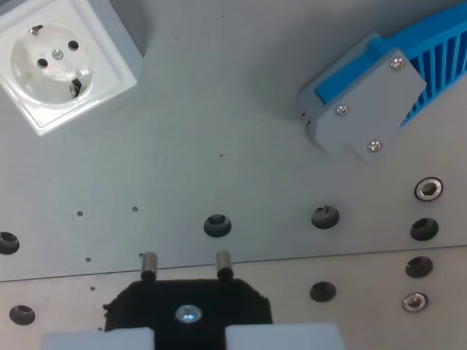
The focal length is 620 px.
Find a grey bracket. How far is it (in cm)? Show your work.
Pixel: (379, 99)
Edge pixels: (316, 143), (410, 64)
Apparent size = √((410 − 316)² + (143 − 64)²) = 123 px
Real size ≈ 6.1 cm
Depth = focal length × real size ÷ apparent size = 620 × 6.1 ÷ 123 = 30.7 cm
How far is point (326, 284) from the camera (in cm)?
43.7
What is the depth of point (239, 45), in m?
0.355
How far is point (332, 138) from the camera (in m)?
0.337
